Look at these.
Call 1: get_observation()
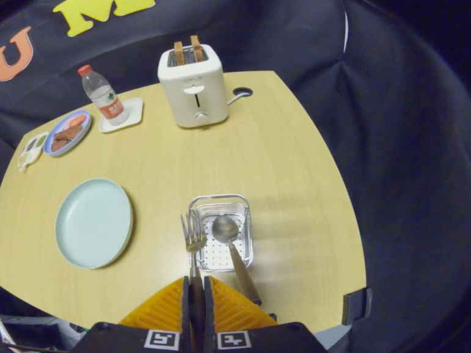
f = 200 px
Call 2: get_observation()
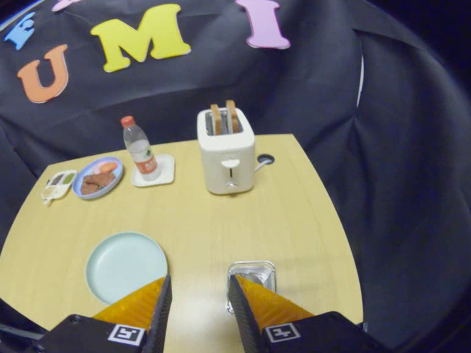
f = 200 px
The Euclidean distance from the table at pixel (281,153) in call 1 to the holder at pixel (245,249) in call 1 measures 23.2 centimeters.
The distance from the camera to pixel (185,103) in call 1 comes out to 36.0 centimeters.
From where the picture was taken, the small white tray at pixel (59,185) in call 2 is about 50.9 centimeters away.
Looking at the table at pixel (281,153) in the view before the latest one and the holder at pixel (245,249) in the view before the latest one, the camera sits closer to the holder.
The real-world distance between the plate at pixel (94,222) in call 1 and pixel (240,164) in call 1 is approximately 32.9 centimeters.
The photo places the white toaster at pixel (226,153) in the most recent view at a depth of 40.6 centimeters.
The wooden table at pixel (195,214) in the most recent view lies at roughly 46.2 centimeters from the camera.
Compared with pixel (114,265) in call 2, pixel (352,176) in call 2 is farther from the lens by 50.5 centimeters.
